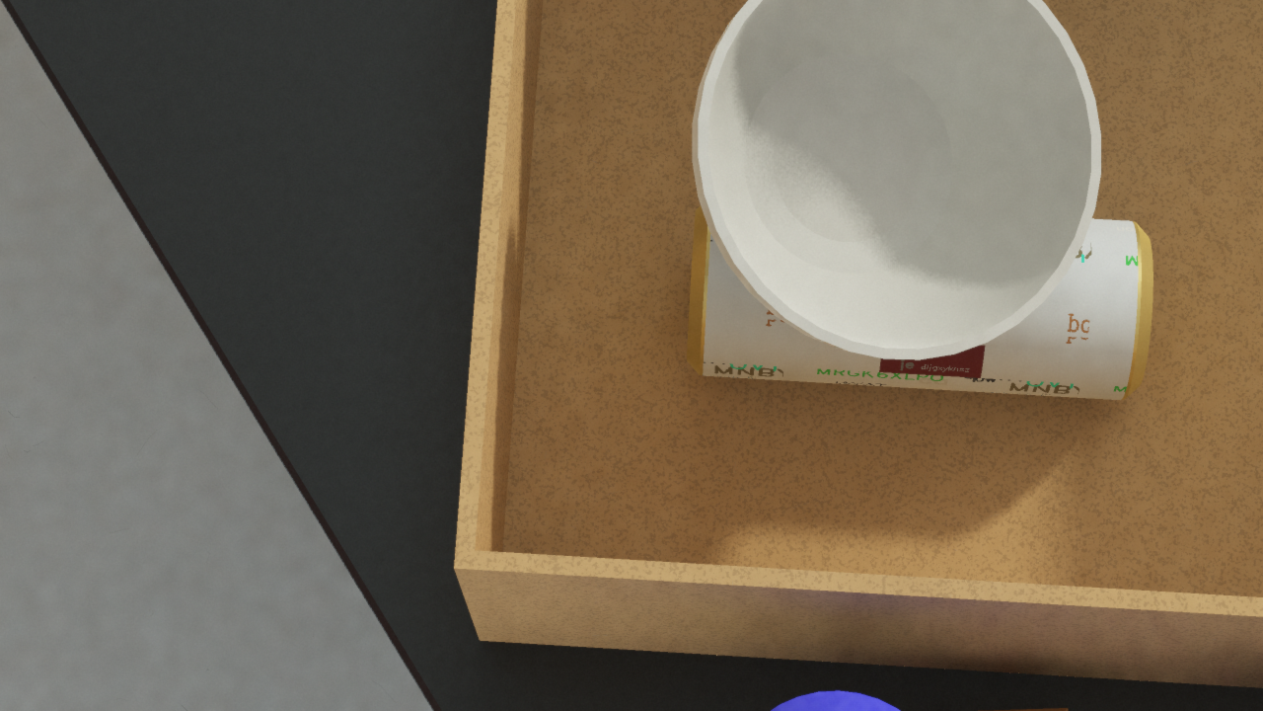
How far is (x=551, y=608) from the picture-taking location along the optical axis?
91.1 cm

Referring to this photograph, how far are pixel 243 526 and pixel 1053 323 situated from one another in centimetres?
100.7

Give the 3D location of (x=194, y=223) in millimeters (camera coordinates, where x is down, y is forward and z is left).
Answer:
(-41, 1008, 135)

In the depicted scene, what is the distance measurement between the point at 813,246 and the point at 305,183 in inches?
6.76

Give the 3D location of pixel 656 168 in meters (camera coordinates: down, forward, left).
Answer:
(-0.058, 1.007, -0.008)

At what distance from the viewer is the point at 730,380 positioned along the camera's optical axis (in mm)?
991

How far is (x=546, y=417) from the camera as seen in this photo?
988 mm

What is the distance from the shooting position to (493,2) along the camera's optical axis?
40.33 inches

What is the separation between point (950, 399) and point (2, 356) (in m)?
1.030

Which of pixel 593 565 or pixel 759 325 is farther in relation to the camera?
pixel 759 325

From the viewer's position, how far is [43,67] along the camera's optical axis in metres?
1.022

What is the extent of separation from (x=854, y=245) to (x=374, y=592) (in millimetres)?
179

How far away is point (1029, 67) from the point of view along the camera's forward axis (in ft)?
3.042

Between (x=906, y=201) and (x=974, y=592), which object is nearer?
(x=974, y=592)

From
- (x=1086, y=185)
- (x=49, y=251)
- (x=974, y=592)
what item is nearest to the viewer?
(x=974, y=592)

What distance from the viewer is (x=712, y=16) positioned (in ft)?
3.344

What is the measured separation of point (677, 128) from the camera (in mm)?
1010
